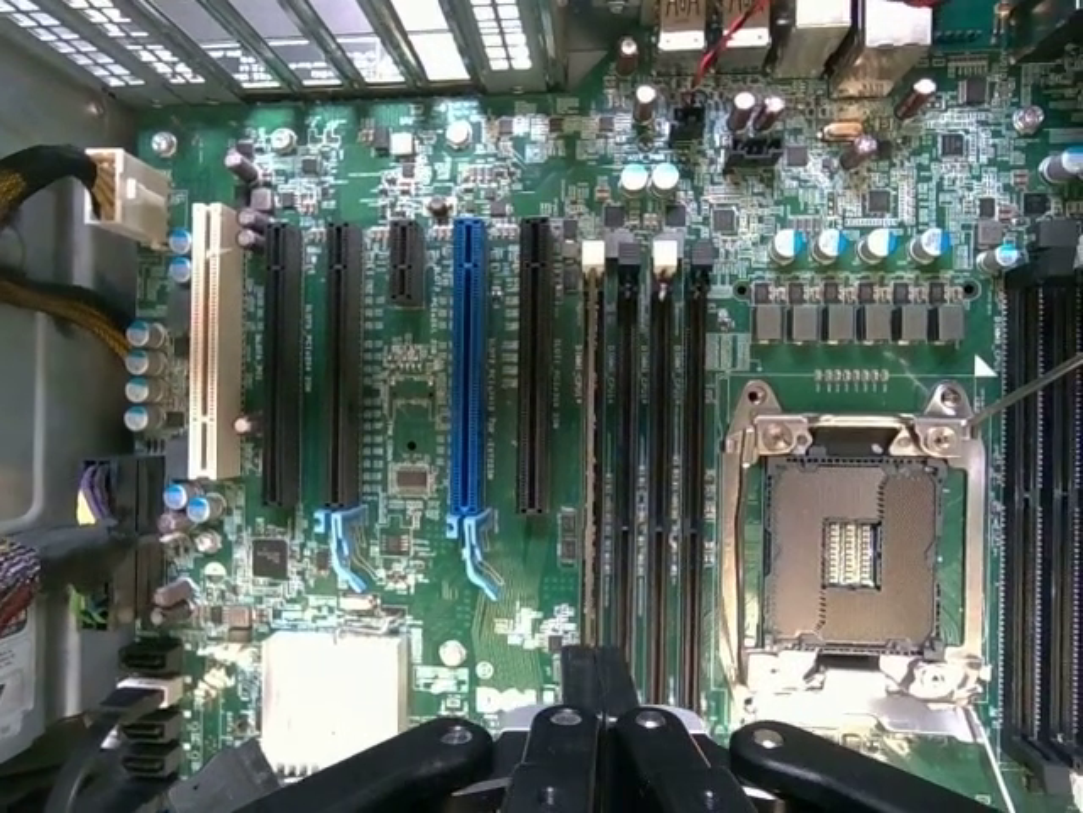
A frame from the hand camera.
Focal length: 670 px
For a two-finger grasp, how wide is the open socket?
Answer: 7.7cm
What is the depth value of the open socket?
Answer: 20.0cm
